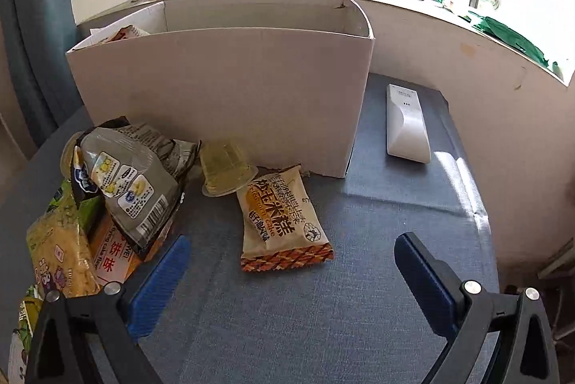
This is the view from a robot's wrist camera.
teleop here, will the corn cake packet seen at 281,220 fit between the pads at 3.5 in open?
yes
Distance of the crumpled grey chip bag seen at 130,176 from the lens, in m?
~0.134 m
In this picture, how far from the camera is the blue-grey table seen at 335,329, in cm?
~12.4 cm
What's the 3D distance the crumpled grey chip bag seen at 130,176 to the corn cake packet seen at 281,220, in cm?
~10.3 cm
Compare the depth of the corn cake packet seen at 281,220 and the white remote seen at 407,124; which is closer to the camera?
the corn cake packet
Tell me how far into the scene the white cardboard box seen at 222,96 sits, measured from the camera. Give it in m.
~0.167 m
